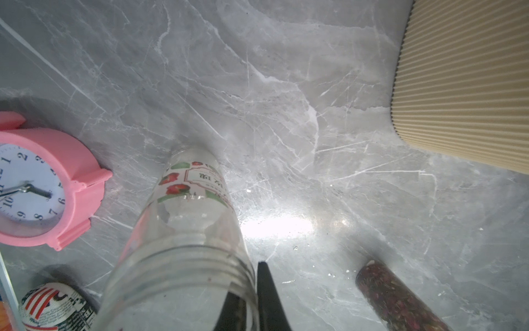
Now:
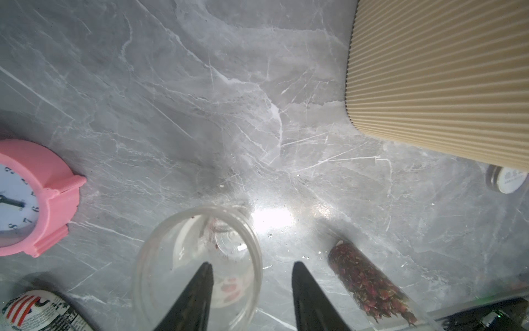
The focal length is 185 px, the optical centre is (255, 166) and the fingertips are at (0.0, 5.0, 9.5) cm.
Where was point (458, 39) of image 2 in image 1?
out of view
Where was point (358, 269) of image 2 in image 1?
[395, 296]
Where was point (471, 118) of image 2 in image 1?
out of view
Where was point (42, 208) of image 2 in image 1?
[68, 201]
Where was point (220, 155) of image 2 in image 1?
[250, 158]
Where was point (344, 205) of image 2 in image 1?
[379, 222]
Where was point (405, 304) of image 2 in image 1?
out of view
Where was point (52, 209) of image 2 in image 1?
[77, 203]
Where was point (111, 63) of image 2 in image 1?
[147, 55]
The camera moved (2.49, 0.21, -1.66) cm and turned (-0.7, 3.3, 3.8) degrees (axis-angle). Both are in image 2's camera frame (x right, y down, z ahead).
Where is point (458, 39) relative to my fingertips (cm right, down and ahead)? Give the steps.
Match in image 1: out of view, so can't triangulate
Depth ≈ 12.0 cm
Right of the camera ≈ 13.2 cm
Down from the camera ≈ -7.8 cm
From the fingertips = (right, down, depth) - fingertips = (13.2, -7.8, 12.0) - (0.0, 5.0, 9.5) = (13.2, -12.8, 2.5) cm
Is that point where the fingertips would close? no
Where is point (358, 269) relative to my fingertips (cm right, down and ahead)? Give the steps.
Match in image 1: (395, 296)
Lens distortion: small
Without the rotation = (395, 296) rotated by (0.7, -3.3, -3.8) degrees = (386, 279)
Parallax in x = 386 - 358 = 28 px
Pixels from centre = 386 - 255 = 131 px
Depth = (focal length × move right - pixels from centre × move ahead) / parallax = (185 × 2.49 - 131 × (-1.66)) / 28 = (460.65 - (-217.46)) / 28 = 678.11 / 28 = 24.2 cm
Right of the camera ≈ 13.6 cm
Down from the camera ≈ 12.6 cm
From the fingertips = (right, down, depth) - fingertips = (13.6, 12.6, 24.2) - (0.0, 5.0, 9.5) = (13.6, 7.6, 14.7) cm
Is that point where the fingertips would close? no
